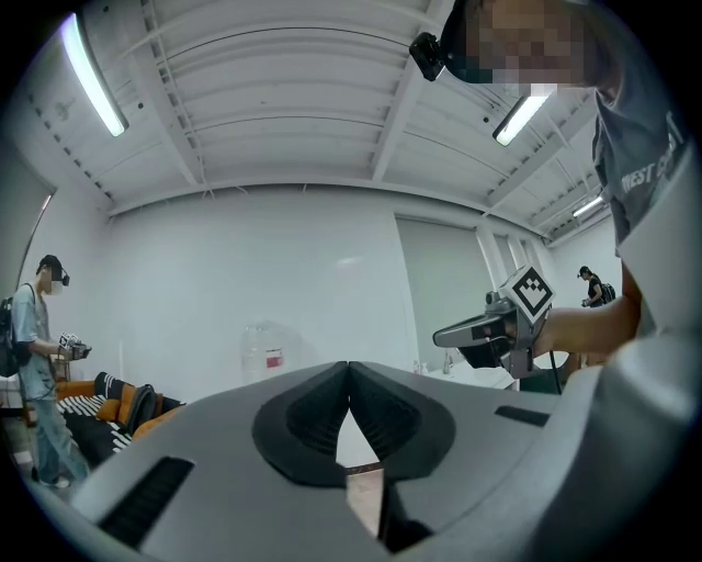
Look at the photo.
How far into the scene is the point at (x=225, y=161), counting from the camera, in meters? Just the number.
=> 1.15
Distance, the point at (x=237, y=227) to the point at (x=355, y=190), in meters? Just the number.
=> 1.22
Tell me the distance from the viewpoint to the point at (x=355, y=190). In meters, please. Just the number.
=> 1.61
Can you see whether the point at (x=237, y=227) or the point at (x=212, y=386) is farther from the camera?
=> point at (x=237, y=227)
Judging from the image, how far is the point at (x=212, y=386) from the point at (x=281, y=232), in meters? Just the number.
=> 1.35
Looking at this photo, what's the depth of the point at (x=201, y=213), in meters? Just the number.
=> 1.25
